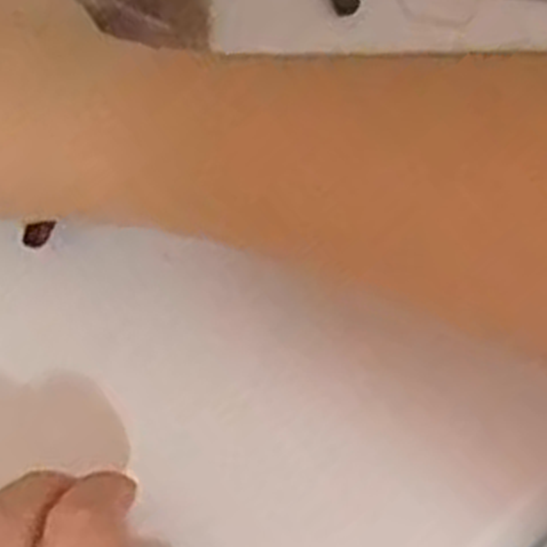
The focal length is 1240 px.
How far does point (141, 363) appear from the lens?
0.362 meters

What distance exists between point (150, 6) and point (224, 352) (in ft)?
0.427

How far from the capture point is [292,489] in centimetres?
33.8

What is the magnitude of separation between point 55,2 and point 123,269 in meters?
0.081

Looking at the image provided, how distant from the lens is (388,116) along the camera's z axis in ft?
0.974

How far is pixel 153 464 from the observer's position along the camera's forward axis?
0.347 metres

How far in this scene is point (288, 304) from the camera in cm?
35.4

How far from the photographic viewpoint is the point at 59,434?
0.356 metres

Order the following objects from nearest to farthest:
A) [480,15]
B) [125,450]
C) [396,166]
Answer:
1. [396,166]
2. [125,450]
3. [480,15]

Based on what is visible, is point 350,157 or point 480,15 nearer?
point 350,157

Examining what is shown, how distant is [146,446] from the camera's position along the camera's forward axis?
0.350 meters

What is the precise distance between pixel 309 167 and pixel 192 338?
78mm

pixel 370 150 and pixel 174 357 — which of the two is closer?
pixel 370 150

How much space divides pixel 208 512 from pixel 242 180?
0.299ft

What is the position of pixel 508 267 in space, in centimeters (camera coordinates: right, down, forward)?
(5.6, -0.2, 29.5)

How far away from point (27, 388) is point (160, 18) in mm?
134

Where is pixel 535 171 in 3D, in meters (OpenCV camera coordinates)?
(0.060, -0.023, 0.282)

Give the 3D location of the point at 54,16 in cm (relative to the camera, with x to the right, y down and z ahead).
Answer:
(-6.4, -7.5, 36.0)

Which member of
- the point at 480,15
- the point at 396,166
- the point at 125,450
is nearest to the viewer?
the point at 396,166

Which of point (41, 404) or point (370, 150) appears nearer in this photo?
point (370, 150)

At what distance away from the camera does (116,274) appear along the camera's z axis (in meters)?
0.375

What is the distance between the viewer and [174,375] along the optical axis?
35.8cm

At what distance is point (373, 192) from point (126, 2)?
0.153 meters
